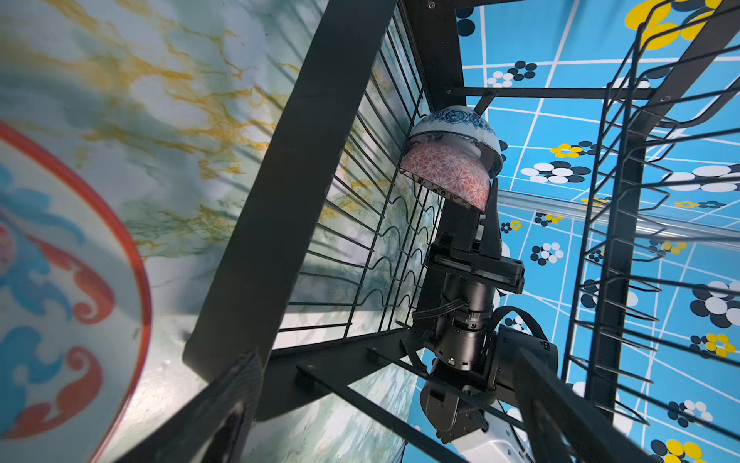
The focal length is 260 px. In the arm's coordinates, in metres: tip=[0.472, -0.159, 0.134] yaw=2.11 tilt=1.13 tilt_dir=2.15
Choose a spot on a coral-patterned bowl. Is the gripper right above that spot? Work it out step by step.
Coral-patterned bowl: pixel (75, 304)
Where the gripper would land: (263, 311)
Offset right in the picture ≈ -0.045 m
Offset up in the picture ≈ 0.035 m
Picture right, in the arm's axes = (cos(yaw), sin(yaw)) = (cos(2.11), sin(2.11)) = (-0.513, 0.858)
Picture up, in the arm's axes = (-sin(yaw), cos(yaw)) = (-0.858, -0.513)
Move = offset right × picture right + offset up × picture up = -0.045 × (-0.513, 0.858) + 0.035 × (-0.858, -0.513) = (-0.007, -0.057) m
New position = tip + move = (0.472, -0.159) + (-0.007, -0.057) = (0.465, -0.216) m
Length of the move = √((-0.007)² + (-0.057)²) = 0.057 m
Lined up (within 0.02 m)? 0.057 ≥ 0.02, so no
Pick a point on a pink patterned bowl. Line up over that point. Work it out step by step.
Pink patterned bowl: pixel (448, 171)
Where the gripper would land: (263, 311)
Offset right in the picture ≈ 0.204 m
Offset up in the picture ≈ 0.016 m
Picture right, in the arm's axes = (cos(yaw), sin(yaw)) = (cos(2.11), sin(2.11)) = (-0.513, 0.858)
Picture up, in the arm's axes = (-sin(yaw), cos(yaw)) = (-0.858, -0.513)
Move = offset right × picture right + offset up × picture up = 0.204 × (-0.513, 0.858) + 0.016 × (-0.858, -0.513) = (-0.118, 0.167) m
New position = tip + move = (0.472, -0.159) + (-0.118, 0.167) = (0.354, 0.008) m
Length of the move = √((-0.118)² + 0.167²) = 0.204 m
Lined up already (within 0.02 m)? 0.204 ≥ 0.02, so no
